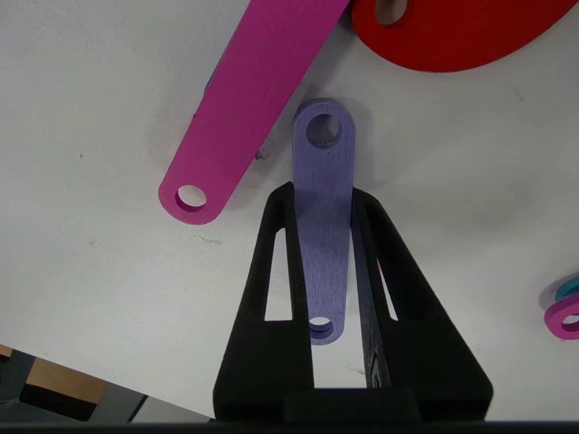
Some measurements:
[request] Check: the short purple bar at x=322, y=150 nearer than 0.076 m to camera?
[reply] no
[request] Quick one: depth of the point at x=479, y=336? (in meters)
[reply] 0.162
